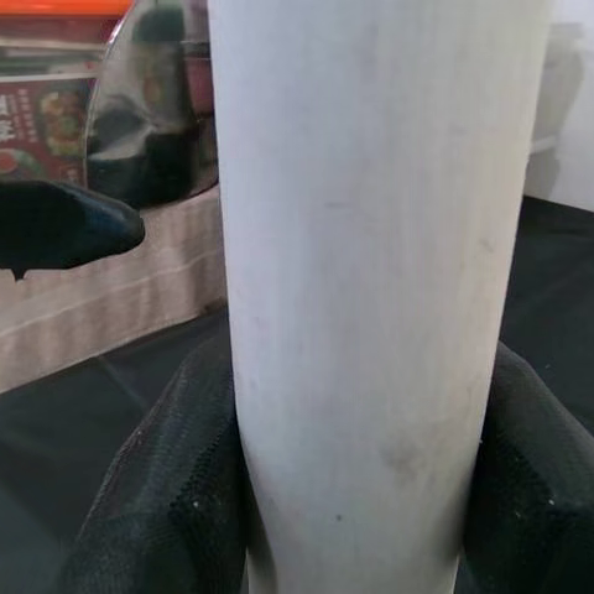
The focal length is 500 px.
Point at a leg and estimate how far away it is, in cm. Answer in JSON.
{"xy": [374, 249], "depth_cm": 5.2}
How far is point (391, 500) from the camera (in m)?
0.060
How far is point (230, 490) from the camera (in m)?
0.063
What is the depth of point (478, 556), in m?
0.067
